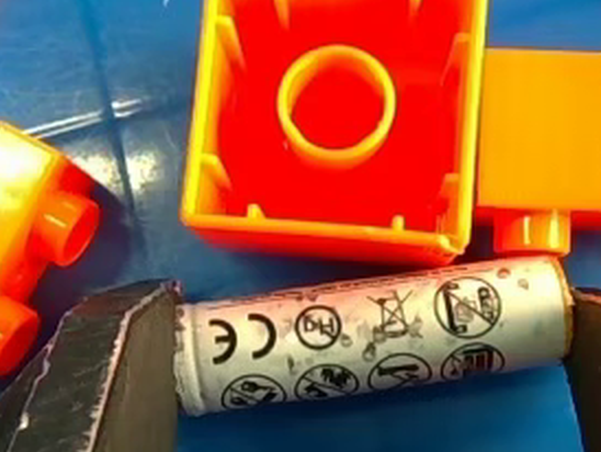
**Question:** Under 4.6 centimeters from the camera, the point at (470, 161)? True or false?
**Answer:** false

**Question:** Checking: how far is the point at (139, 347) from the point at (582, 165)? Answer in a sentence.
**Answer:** The Euclidean distance from the point at (139, 347) to the point at (582, 165) measures 5.4 centimeters.

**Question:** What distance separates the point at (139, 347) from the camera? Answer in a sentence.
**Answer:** Relative to the camera, the point at (139, 347) sits at a depth of 9.1 centimeters.

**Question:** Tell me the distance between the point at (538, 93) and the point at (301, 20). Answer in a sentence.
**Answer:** The vector from the point at (538, 93) to the point at (301, 20) has a length of 2.9 centimeters.

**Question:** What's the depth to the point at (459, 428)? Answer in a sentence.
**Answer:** The picture puts the point at (459, 428) at a depth of 10.8 centimeters.

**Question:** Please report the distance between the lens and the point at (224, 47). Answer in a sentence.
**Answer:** The camera is separated from the point at (224, 47) by 9.9 centimeters.

